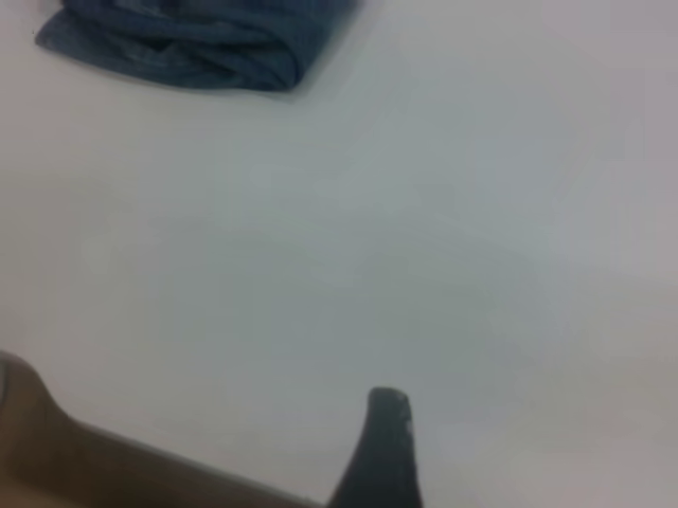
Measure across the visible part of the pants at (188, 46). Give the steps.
Physical size: about 24.0 cm
Edges: (39, 46), (323, 46)
Size in the image = 323 - 39 = 284 px
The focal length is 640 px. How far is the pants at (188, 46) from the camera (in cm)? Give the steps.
Distance = focal length * physical size / size in the image = 640 * 24.0 / 284 = 54.1 cm
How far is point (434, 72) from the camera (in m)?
0.532
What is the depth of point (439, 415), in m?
0.393
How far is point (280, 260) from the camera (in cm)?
44.4
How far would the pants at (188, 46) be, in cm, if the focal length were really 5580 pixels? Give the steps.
Distance = focal length * physical size / size in the image = 5580 * 24.0 / 284 = 471.5 cm
